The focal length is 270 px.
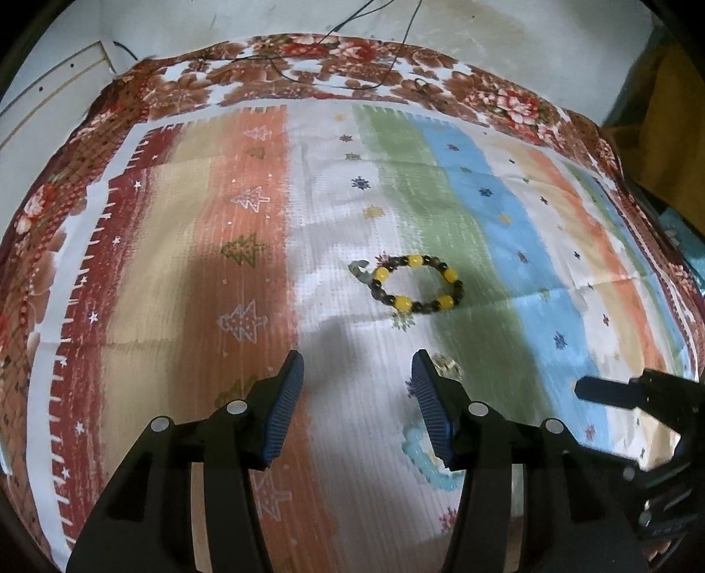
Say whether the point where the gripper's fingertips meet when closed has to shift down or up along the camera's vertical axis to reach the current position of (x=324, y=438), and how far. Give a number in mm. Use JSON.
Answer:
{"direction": "down", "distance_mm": 67}

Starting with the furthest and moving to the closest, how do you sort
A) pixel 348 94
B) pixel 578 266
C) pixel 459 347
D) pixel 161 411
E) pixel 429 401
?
pixel 348 94
pixel 578 266
pixel 459 347
pixel 161 411
pixel 429 401

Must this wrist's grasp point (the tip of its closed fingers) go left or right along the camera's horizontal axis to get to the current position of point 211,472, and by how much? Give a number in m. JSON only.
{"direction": "left", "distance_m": 0.036}

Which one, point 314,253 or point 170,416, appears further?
point 314,253

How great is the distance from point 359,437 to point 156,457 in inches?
5.82

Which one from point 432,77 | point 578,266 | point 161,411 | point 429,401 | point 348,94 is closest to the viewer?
point 429,401

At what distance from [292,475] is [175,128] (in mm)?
513

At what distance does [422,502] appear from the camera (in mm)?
151

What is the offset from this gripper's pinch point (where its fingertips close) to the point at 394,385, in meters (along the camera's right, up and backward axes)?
(0.028, -0.037, -0.066)

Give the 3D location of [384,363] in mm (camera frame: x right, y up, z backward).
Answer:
(21, -56, -204)

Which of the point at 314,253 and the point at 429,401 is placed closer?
the point at 429,401

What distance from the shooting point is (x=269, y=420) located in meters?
0.072

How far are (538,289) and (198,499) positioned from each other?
0.391 meters

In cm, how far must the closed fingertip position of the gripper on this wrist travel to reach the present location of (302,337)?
8.3

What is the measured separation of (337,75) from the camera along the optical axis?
0.483 m

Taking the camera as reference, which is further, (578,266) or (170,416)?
(578,266)

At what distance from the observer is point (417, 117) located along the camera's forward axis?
0.438m

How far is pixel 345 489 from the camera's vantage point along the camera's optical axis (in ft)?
0.490

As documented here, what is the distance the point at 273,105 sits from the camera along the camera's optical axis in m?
0.379

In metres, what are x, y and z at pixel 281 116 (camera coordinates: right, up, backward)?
(-0.123, 0.284, -0.362)

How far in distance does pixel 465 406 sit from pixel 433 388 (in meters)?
0.015

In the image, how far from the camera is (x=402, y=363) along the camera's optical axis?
8.14 inches

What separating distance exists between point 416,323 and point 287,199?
183mm

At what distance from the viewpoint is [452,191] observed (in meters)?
0.332

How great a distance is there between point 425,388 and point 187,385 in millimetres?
170

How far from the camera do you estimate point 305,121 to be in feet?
1.190

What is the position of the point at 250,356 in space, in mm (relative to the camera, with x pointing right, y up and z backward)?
(-80, -48, -188)
